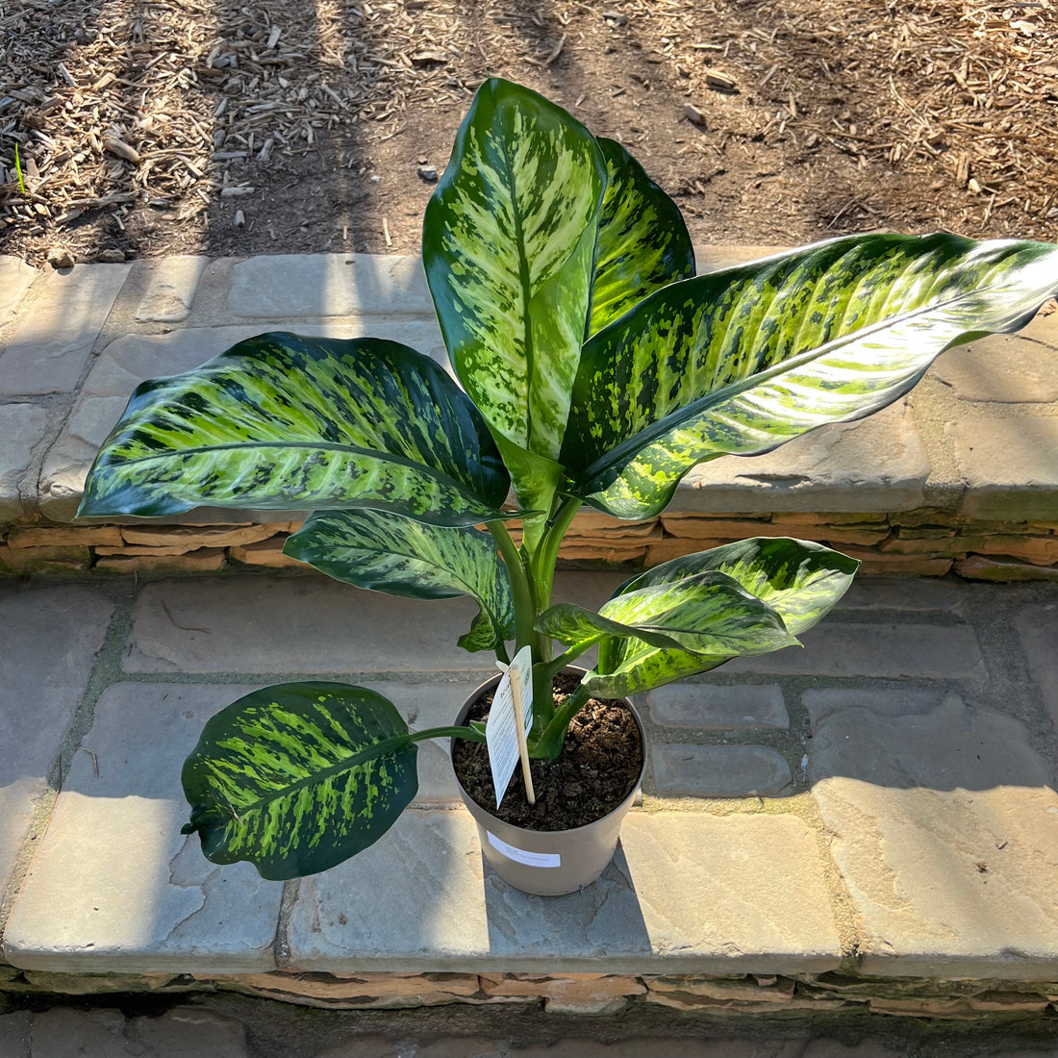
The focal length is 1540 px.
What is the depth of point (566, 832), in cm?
120.4
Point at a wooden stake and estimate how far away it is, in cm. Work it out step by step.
Position in the image: (521, 736)
Edge pixels: (512, 666), (530, 803)
Apparent span = sqrt((530 - 512)**2 + (803 - 666)**2) = 138 px
Physical span ~ 9.9 cm
Distance = focal length * physical span / apparent span = 1540 * 9.9 / 138 = 110.5 cm
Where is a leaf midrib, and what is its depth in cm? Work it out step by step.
Position in the image: (746, 384)
Edge pixels: (578, 476), (977, 292)
Apparent span = sqrt((977 - 578)**2 + (476 - 292)**2) = 439 px
Physical span ~ 28.4 cm
Distance = focal length * physical span / apparent span = 1540 * 28.4 / 439 = 99.6 cm
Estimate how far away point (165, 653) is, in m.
1.59
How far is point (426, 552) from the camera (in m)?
1.11
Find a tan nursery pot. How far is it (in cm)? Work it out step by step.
Position in the image: (546, 846)
Edge pixels: (457, 717), (592, 880)
Apparent span = sqrt((592 - 457)**2 + (880 - 717)**2) = 212 px
Physical span ~ 17.4 cm
Distance = focal length * physical span / apparent span = 1540 * 17.4 / 212 = 126.4 cm
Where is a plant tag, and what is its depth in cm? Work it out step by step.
Position in the image: (506, 720)
Edge pixels: (497, 807), (522, 646)
Apparent span = sqrt((522 - 497)**2 + (807 - 646)**2) = 163 px
Physical span ~ 11.4 cm
Distance = focal length * physical span / apparent span = 1540 * 11.4 / 163 = 107.7 cm
